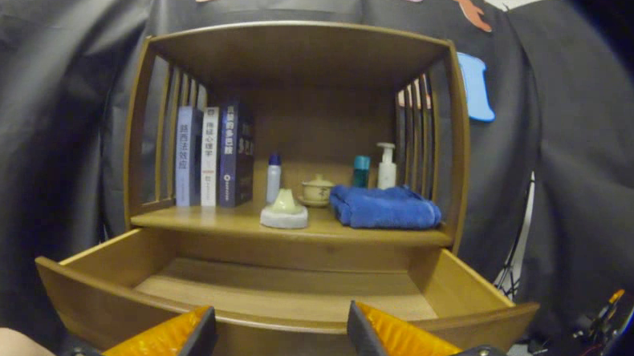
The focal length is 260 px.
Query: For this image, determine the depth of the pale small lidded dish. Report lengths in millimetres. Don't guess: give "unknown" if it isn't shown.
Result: 598
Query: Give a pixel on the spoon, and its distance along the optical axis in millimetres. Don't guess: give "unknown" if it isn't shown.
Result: unknown
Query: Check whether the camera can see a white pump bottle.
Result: yes
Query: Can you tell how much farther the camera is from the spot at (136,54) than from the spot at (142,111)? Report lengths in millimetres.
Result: 255
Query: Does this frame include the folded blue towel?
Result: yes
